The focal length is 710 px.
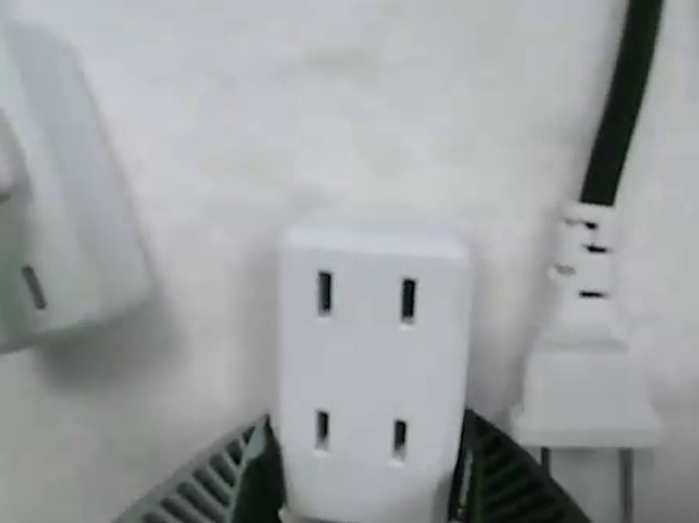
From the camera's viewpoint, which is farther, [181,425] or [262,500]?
[181,425]

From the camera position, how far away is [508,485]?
100 mm

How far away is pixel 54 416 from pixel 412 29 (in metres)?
0.096

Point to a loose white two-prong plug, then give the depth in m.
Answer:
[588,403], 0.108 m

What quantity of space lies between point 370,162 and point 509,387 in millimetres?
45

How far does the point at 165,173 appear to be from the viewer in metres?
0.119

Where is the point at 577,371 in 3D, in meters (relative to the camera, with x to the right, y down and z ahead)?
(0.035, 0.017, 0.110)

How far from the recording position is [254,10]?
0.363 feet

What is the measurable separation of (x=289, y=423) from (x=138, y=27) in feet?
0.215

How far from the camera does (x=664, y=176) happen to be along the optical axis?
0.355 feet

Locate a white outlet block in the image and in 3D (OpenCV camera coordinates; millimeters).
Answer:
(366, 371), at (2, 15, 100)

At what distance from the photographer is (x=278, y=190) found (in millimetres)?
118

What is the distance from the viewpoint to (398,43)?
109mm

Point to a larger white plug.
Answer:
(19,229)

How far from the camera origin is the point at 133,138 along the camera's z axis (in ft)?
0.388

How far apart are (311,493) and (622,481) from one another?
0.055 m

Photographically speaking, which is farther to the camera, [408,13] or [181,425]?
[181,425]

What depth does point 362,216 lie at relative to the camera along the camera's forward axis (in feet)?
0.382

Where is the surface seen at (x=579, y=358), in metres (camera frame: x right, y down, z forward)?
(0.036, 0.015, 0.111)
